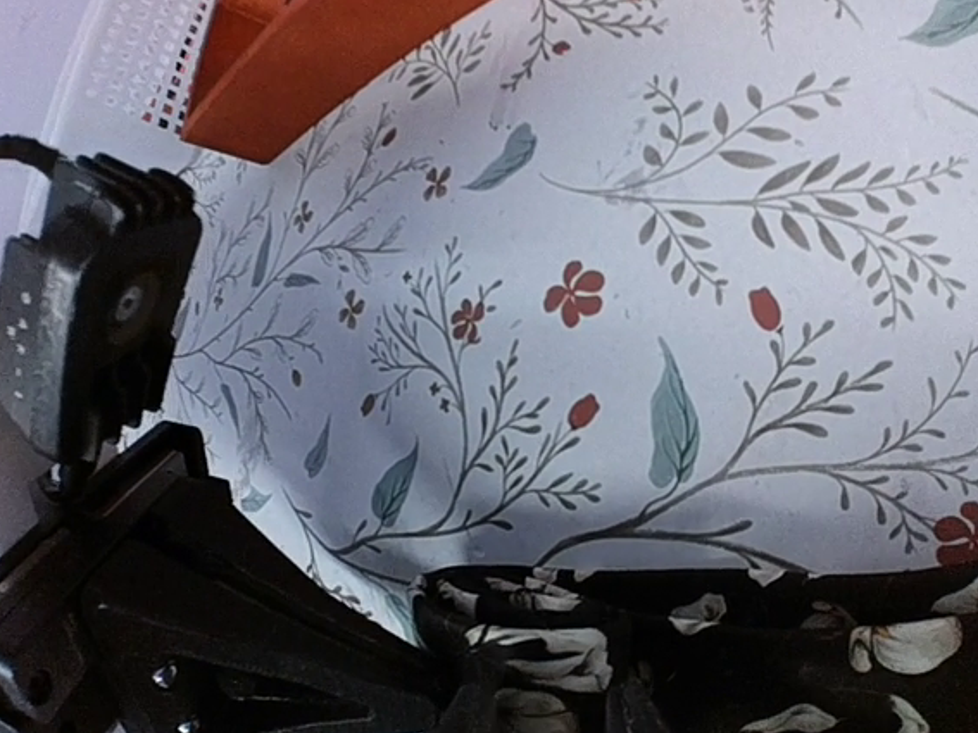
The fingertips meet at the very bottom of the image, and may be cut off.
Q: For the flat strip at (x=885, y=666), what's the left/right correction for the gripper?
A) right 57 mm
B) left 57 mm
A: A
Q: How long is a straight line from the fingertips to the coil at (x=549, y=656) in millimetres?
A: 14 mm.
Q: In the wrist-mounted camera's frame, is an up or a down shift needed to point at the flat strip at (x=885, y=666)?
A) down
B) up
A: B
